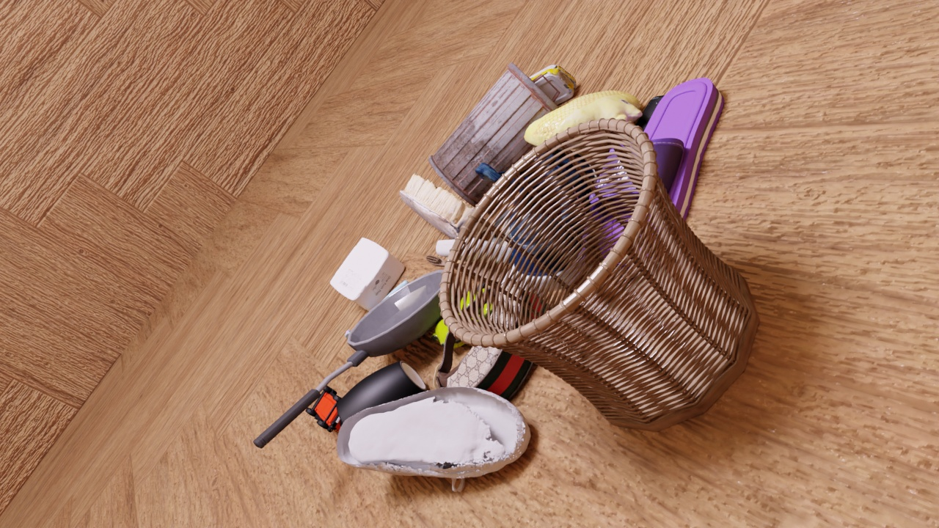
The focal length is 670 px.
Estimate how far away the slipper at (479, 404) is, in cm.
75.7
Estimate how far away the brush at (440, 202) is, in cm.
110.8
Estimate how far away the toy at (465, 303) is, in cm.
90.4
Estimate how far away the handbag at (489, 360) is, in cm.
80.8
